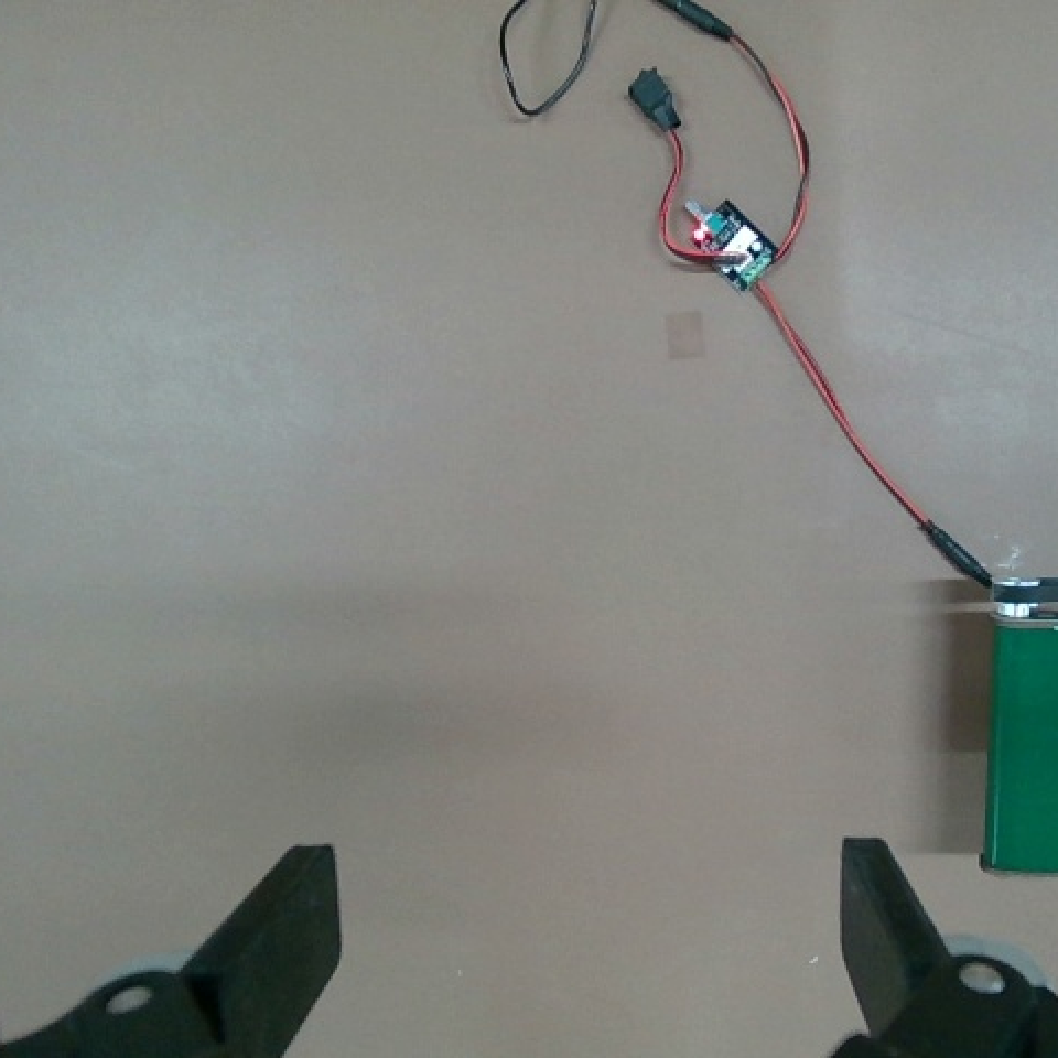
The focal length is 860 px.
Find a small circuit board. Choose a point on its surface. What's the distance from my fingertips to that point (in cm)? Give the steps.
Where the fingertips would meet: pixel (594, 861), depth ~ 16.4 cm
Small circuit board: pixel (721, 230), depth ~ 53.9 cm
Forward = object depth - fingertip depth = 53.9 - 16.4 = 37.5 cm
Right of the fingertips ~ 5.7 cm
Down from the fingertips ~ -25.7 cm
Distance = sqrt(forward**2 + right**2 + down**2) = sqrt(37.5**2 + 5.7**2 + (-25.7)**2) = 45.8 cm
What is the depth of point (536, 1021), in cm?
60.4
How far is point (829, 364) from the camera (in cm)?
55.4
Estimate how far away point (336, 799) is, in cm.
59.4
